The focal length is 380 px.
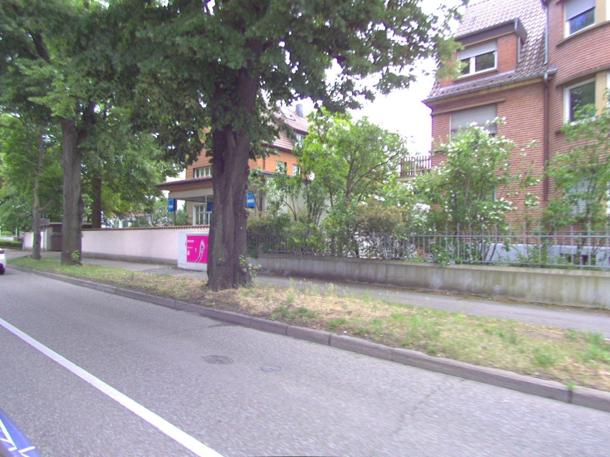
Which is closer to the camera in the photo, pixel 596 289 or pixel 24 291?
pixel 596 289

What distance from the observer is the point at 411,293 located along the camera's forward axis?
956cm

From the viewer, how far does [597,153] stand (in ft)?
27.1

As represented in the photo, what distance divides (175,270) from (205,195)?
5190 mm

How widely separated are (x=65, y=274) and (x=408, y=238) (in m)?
12.3

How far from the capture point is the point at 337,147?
15.3 m

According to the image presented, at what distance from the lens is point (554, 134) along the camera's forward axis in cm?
1309

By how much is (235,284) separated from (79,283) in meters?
6.75

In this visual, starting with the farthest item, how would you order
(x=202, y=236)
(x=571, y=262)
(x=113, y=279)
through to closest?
(x=202, y=236) > (x=113, y=279) > (x=571, y=262)

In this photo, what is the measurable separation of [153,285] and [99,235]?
16.0m

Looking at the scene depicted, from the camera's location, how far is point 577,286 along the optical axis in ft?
25.8

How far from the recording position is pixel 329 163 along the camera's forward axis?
45.4 feet

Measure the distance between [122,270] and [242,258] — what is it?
9.09 m

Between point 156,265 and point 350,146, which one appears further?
point 156,265

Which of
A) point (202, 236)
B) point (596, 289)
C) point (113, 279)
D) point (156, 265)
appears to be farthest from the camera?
point (156, 265)

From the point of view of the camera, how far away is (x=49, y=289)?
1100cm

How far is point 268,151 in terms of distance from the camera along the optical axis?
1059cm

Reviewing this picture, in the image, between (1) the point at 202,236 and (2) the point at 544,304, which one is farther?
(1) the point at 202,236

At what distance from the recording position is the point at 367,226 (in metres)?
10.9

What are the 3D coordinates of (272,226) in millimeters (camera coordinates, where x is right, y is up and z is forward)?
(-1222, 64, 14017)

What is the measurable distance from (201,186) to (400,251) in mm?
12822

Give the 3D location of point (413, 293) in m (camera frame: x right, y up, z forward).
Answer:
(2.70, -1.56, 9.52)

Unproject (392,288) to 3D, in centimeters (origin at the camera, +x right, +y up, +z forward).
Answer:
(237, -157, 1037)
